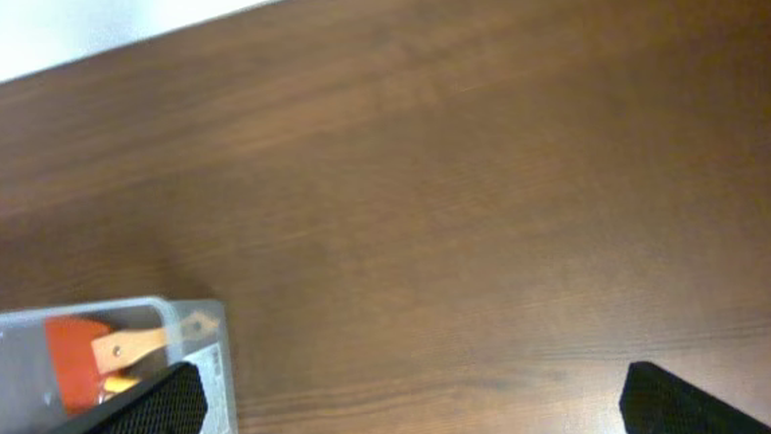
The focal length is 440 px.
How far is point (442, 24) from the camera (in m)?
0.42
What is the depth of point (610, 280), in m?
0.39
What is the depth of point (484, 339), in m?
0.40
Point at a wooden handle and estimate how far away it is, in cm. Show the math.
Position in the image: (120, 347)
Endpoints: (125, 330), (135, 361)
Apparent span = √((135 − 125)² + (361 − 330)²) = 33 px
True span ≈ 3.2 cm
Distance from the camera = focal length × true span ÷ apparent span = 440 × 3.2 ÷ 33 = 42.7 cm
